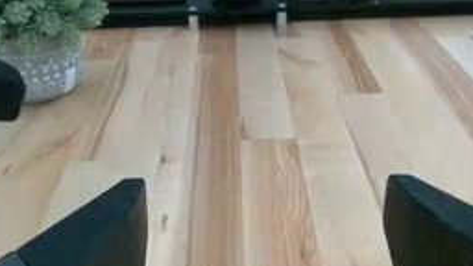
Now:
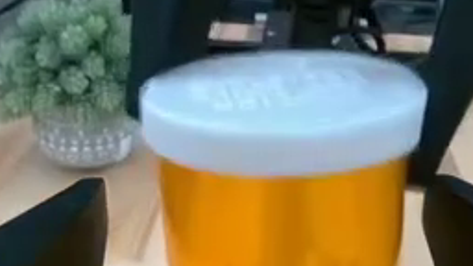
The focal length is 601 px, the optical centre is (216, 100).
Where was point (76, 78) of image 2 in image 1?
[20, 9]
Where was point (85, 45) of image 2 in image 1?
out of view
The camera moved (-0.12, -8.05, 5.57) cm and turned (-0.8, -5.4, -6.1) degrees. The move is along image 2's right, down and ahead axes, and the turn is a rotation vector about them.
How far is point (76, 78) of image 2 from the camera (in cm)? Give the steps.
Match in image 1: (20, 9)
Lens distortion: small
Without the rotation = (20, 9) rotated by (0.8, 5.4, 6.1) degrees = (91, -14)
Disparity in y = -14 − 78 = -92 px
Pixels from centre = -14 − 100 = -114 px
Depth = (focal length × move down − pixels from centre × move ahead) / disparity = (601 × (-8.05) − (-114) × 5.57) / (-92) = (-4838.05 − (-634.98)) / (-92) = -4203.07 / (-92) = 45.7 cm
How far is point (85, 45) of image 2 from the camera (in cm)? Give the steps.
Match in image 1: out of view, so can't triangulate
Depth ≈ 46.0 cm
